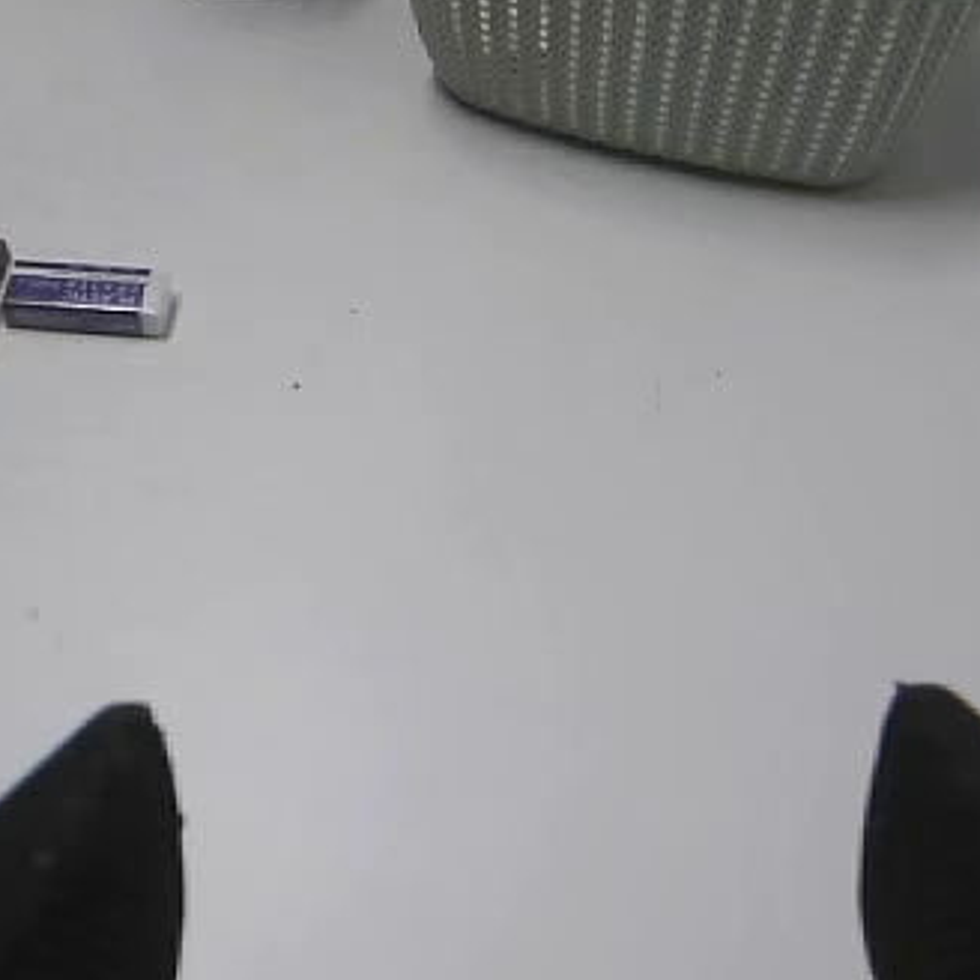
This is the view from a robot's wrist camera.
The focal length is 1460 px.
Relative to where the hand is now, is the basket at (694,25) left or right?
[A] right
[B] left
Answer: [A]
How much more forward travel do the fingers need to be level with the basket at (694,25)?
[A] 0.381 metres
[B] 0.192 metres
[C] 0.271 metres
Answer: [A]
